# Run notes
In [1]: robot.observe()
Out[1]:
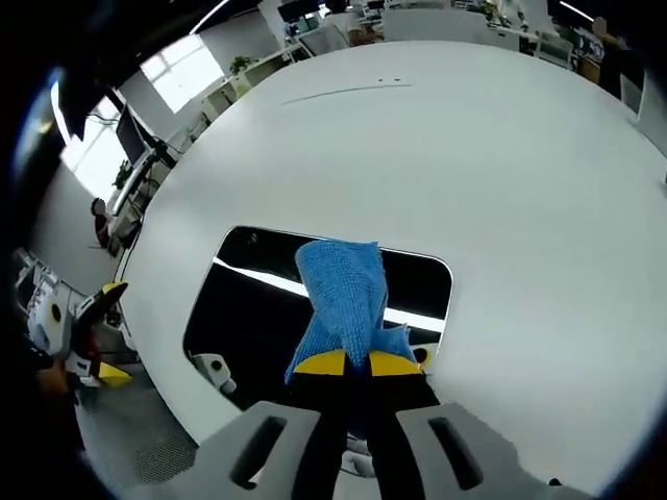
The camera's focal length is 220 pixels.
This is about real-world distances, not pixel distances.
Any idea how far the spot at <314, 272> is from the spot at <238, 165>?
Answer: 11.3 inches
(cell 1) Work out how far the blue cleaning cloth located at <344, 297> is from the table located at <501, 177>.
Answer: 7.1 inches
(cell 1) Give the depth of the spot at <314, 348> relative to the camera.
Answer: 4.3 inches
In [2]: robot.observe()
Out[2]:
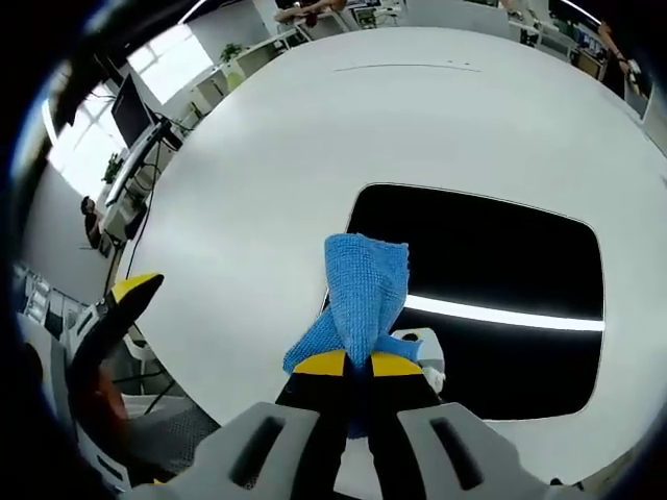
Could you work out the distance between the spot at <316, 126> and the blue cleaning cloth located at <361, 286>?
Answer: 9.0 inches
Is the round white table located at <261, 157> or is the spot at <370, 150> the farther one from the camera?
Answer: the round white table located at <261, 157>
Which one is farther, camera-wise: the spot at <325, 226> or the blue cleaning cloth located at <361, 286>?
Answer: the spot at <325, 226>
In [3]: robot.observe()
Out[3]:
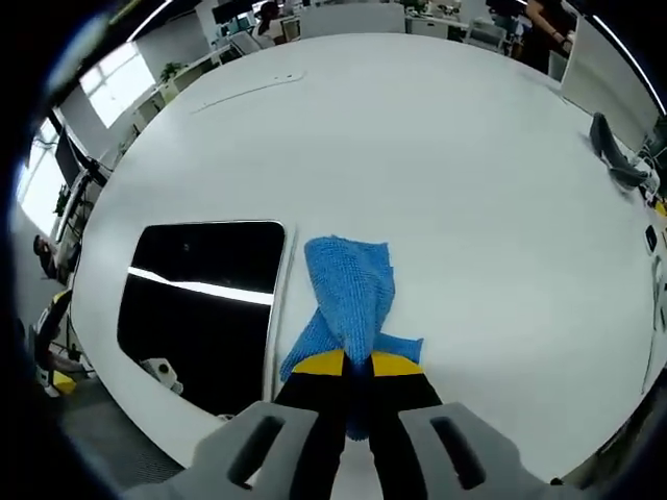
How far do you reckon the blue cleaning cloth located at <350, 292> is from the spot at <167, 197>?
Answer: 10.7 inches
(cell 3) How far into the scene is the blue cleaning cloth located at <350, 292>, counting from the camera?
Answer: 4.4 inches
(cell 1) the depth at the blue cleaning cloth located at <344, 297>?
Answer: 4.3 inches
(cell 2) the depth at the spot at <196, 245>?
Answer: 8.9 inches
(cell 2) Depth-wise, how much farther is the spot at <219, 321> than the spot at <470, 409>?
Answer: 3.2 inches
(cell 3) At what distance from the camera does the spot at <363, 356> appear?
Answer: 3.8 inches
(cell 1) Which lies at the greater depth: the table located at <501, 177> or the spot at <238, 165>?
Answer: the spot at <238, 165>
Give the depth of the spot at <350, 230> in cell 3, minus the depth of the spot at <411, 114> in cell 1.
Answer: -3.1 inches
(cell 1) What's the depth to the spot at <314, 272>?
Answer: 4.9 inches
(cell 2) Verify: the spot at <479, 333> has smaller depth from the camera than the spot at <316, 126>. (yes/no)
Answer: yes
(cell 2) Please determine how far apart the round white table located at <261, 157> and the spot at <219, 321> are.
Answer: 8.0 inches
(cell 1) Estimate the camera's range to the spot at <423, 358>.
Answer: 4.6 inches
